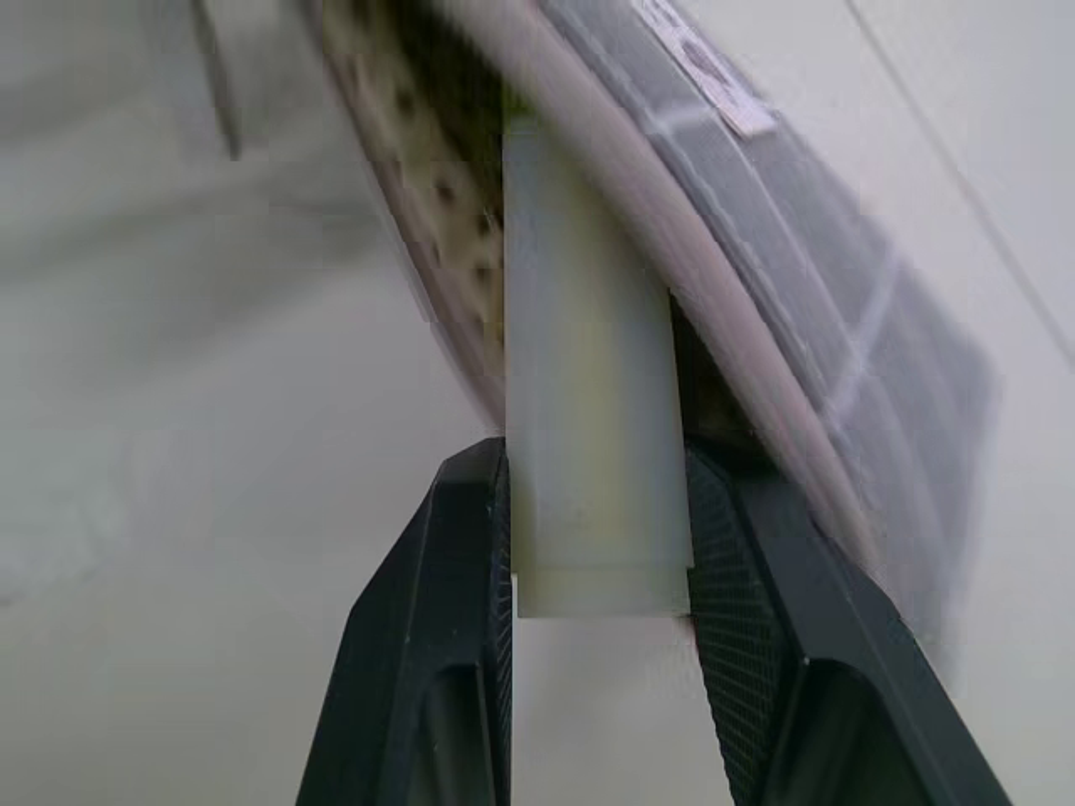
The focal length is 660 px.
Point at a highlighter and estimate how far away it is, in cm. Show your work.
Position in the image: (592, 437)
Endpoints: (505, 355), (674, 347)
Apparent size = sqrt((674 - 505)**2 + (355 - 347)**2) = 169 px
Actual size ~ 2.2 cm
Depth = focal length * actual size / apparent size = 660 * 2.2 / 169 = 8.6 cm
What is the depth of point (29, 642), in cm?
10.8
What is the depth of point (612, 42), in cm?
7.1
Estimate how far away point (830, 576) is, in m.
0.064
